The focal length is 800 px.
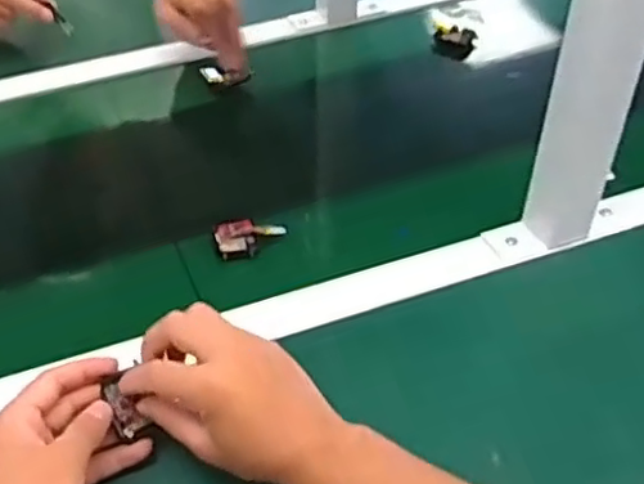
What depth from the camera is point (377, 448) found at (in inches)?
18.39

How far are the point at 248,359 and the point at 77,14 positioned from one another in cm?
82.7

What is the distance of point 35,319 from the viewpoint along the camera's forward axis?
82.6 centimetres

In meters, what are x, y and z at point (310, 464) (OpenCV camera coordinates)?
(-0.008, 0.127, 0.458)

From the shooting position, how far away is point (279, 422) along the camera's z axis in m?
0.459

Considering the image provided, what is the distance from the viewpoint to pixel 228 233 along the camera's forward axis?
2.211ft

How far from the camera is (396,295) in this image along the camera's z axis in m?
0.703

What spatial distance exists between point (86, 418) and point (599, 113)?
42.0 centimetres

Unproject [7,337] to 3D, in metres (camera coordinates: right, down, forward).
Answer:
(-0.332, 0.100, 0.806)

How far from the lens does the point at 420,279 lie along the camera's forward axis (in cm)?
69.6

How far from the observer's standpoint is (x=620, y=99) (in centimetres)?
59.3

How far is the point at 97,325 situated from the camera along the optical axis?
848 millimetres

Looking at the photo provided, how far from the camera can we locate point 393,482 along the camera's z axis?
0.447 meters

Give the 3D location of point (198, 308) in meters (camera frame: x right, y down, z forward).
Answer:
(-0.079, 0.041, 0.492)
